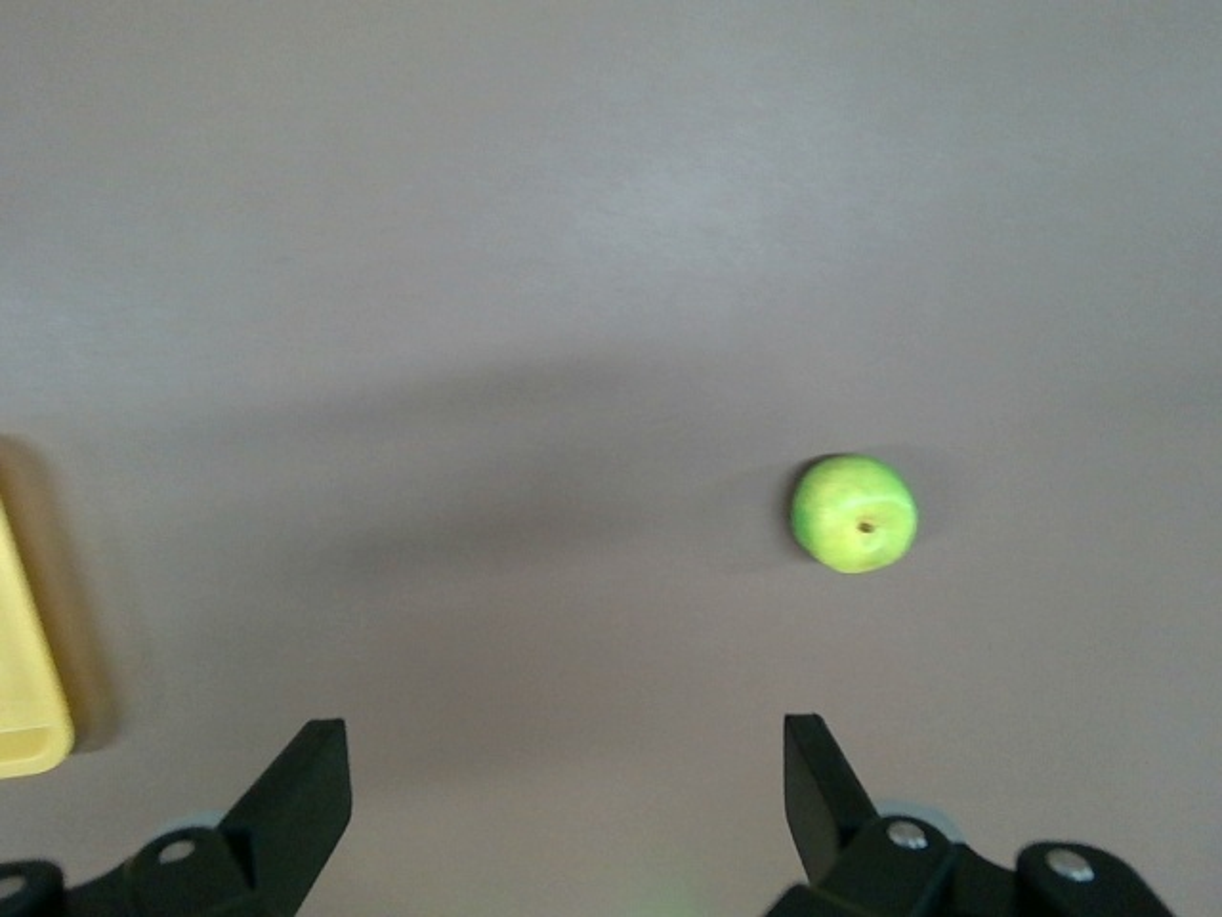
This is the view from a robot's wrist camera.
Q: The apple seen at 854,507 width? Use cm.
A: 8.4
